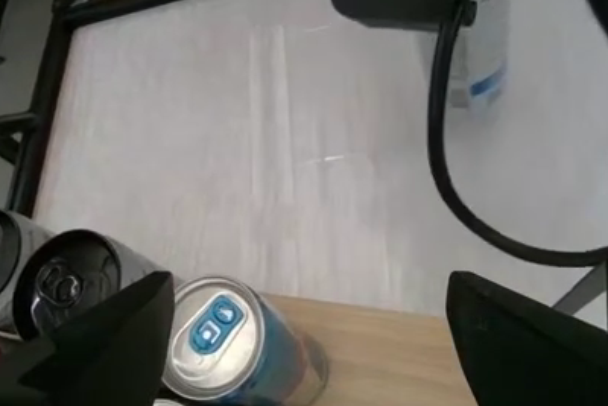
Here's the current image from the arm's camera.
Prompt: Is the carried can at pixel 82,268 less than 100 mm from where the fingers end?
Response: No

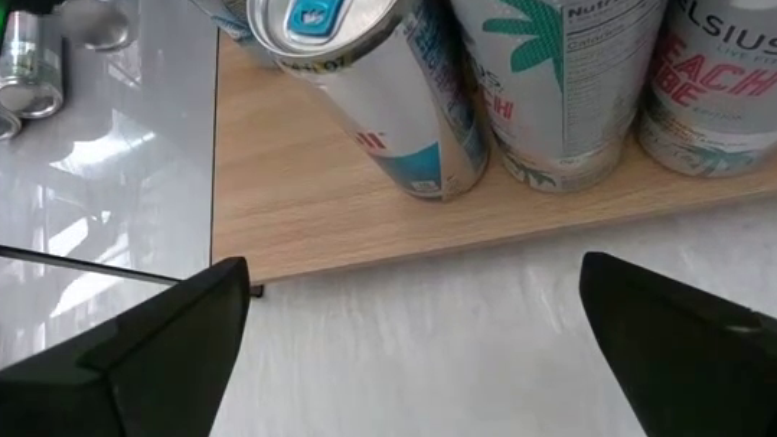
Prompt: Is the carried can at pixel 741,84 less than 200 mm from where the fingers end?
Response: Yes

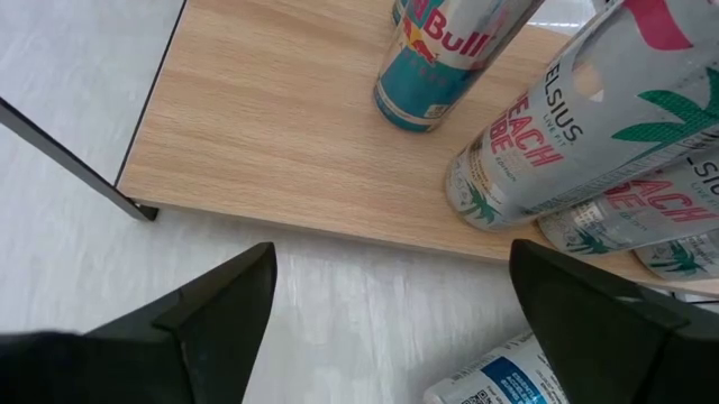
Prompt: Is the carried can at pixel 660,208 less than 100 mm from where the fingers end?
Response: No

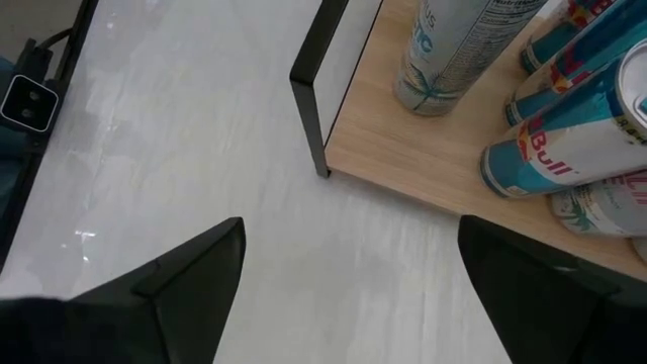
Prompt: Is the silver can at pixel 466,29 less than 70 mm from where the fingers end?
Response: No

